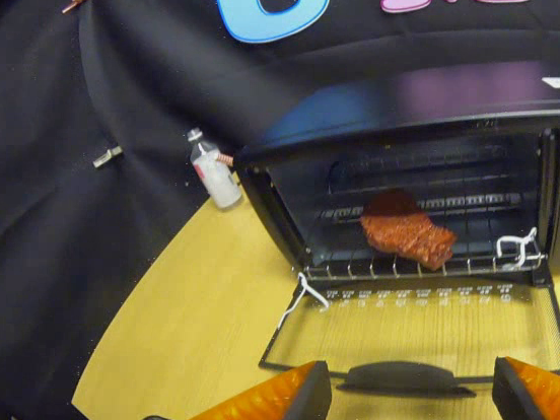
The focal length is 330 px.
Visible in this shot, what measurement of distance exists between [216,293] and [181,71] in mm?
667

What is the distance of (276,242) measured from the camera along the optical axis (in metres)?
0.342

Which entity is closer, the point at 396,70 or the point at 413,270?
the point at 413,270

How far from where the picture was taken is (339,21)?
0.649 m

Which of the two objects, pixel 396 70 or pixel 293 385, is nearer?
pixel 293 385

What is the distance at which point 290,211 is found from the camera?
0.337m

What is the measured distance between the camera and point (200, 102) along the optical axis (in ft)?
2.748

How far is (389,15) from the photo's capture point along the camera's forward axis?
0.603 m

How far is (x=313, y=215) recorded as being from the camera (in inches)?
14.97

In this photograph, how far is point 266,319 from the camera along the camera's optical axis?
0.373 meters

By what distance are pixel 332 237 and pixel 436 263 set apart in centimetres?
15.3

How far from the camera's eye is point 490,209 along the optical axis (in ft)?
0.992

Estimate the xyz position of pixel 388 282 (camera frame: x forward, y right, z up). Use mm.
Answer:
(332, 112, -89)

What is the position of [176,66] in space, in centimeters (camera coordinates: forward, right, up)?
(79.0, -31.8, 42.7)

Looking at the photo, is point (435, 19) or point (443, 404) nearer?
point (443, 404)

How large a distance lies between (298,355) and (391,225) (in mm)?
174

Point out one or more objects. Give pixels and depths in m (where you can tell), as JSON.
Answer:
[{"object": "wire rack", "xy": [416, 264]}, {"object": "small bottle", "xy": [212, 169], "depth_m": 0.622}, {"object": "black toaster oven", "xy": [445, 167]}, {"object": "toaster oven door", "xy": [416, 329], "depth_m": 0.265}]

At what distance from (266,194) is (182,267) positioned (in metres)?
0.355
